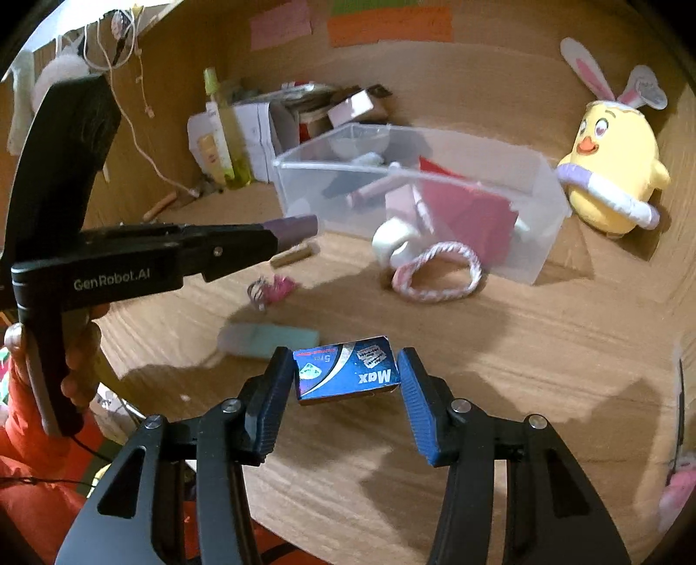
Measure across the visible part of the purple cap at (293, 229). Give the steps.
Physical size ≈ 1.9 cm
Endpoints: (287, 217), (300, 242)
Size in the image = √((300 - 287)² + (242 - 217)²) = 28 px
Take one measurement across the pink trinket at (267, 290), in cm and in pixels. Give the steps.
Physical size ≈ 3.9 cm
Endpoints: (250, 300), (290, 278)
Size in the image = √((290 - 250)² + (300 - 278)²) = 46 px
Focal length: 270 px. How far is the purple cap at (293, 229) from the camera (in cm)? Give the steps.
Depth = focal length × physical size / size in the image = 270 × 1.9 / 28 = 18.3 cm
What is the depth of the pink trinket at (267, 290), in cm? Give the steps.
Depth = focal length × physical size / size in the image = 270 × 3.9 / 46 = 22.9 cm
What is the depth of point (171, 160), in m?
0.40
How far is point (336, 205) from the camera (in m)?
0.24
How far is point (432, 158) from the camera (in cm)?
30.0
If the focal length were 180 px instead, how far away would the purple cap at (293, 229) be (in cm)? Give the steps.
Depth = focal length × physical size / size in the image = 180 × 1.9 / 28 = 12.2 cm
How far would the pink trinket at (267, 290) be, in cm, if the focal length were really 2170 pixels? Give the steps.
Depth = focal length × physical size / size in the image = 2170 × 3.9 / 46 = 184.0 cm
